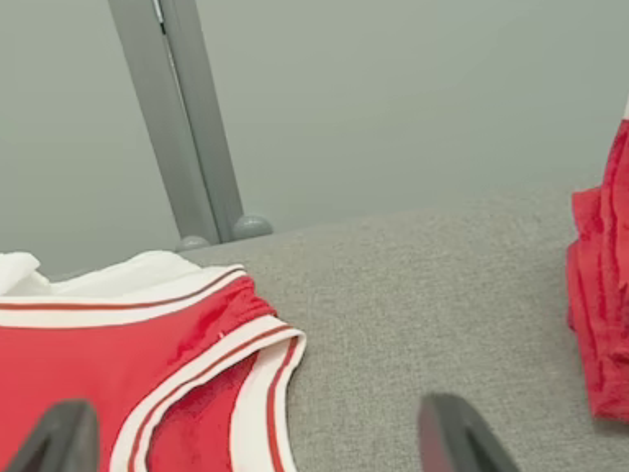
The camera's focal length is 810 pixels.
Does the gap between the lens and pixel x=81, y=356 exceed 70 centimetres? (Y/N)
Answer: N
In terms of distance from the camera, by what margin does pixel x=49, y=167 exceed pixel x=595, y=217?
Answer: approximately 42.2 centimetres
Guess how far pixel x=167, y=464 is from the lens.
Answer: approximately 27.5 centimetres
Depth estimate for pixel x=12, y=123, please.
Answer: approximately 73.0 centimetres
